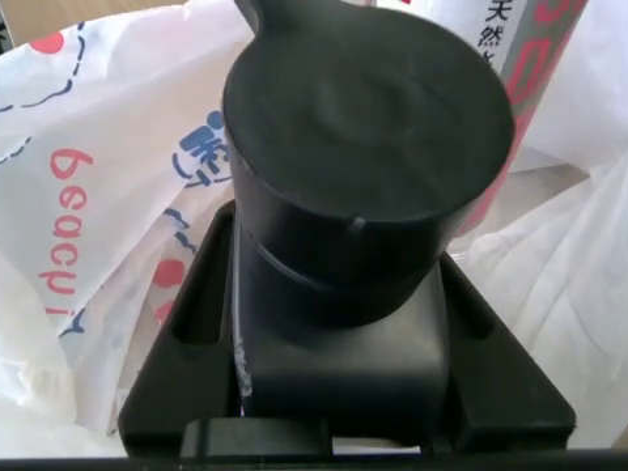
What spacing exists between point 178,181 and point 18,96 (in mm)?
74

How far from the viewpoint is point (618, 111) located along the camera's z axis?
20.2 cm

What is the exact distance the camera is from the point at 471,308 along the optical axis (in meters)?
0.091

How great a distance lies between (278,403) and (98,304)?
14.9cm

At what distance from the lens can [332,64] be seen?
5.6cm

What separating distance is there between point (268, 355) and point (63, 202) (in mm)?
145

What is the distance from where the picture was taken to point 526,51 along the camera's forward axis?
109mm

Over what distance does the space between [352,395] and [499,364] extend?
0.093ft

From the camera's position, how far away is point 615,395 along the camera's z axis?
15.2 cm

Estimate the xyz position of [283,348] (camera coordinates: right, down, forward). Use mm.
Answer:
(-5, 18, 67)

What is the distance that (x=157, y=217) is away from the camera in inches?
7.80

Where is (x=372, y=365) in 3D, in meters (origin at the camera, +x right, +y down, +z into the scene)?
(0.009, 0.020, 0.067)

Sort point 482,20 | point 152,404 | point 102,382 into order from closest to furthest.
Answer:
point 152,404, point 482,20, point 102,382

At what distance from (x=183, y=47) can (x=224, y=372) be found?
15.2cm

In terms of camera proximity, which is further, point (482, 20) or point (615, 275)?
point (615, 275)

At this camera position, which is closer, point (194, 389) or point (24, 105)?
point (194, 389)

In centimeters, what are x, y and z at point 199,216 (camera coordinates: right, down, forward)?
(-5.8, -1.0, 21.4)

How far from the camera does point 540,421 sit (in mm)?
69

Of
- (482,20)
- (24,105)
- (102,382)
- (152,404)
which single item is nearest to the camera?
(152,404)

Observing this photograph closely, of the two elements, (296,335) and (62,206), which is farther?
(62,206)

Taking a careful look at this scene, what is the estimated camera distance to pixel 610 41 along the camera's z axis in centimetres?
20.0

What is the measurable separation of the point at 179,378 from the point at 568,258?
0.182 m

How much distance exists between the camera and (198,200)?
211 millimetres
